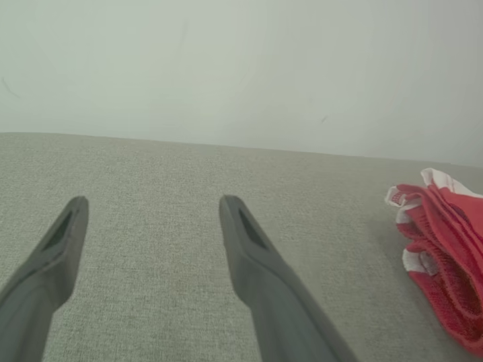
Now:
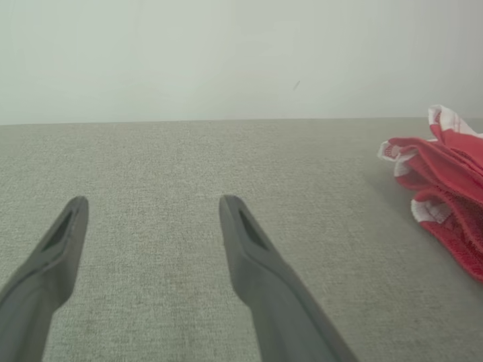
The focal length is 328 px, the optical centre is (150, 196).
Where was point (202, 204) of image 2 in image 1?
hidden
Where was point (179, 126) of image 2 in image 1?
[211, 150]
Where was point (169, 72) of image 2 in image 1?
[204, 98]
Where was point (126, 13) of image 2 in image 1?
[169, 41]
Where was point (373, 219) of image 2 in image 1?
[390, 255]
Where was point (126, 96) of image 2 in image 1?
[160, 116]
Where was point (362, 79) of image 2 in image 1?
[388, 121]
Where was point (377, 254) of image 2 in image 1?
[392, 286]
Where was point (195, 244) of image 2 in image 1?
[225, 260]
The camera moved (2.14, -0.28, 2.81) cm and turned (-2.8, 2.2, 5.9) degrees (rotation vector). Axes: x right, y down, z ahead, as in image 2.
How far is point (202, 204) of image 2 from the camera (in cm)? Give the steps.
Match in image 1: hidden, so can't triangulate
Depth ≈ 26.4 cm
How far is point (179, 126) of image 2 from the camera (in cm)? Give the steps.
Match in image 1: (211, 150)
Lens distortion: small
With the camera's turn undone = (211, 150) rotated by (2.8, -2.2, -5.9) degrees = (193, 128)
Shift in x = 193 - 179 = 14 px
Pixels from centre = 193 - 150 = 43 px
Depth = (focal length × move right - pixels from centre × move ahead) / shift = (328 × 2.14 - 43 × 2.81) / 14 = (701.92 - 120.83) / 14 = 581.09 / 14 = 41.5 cm
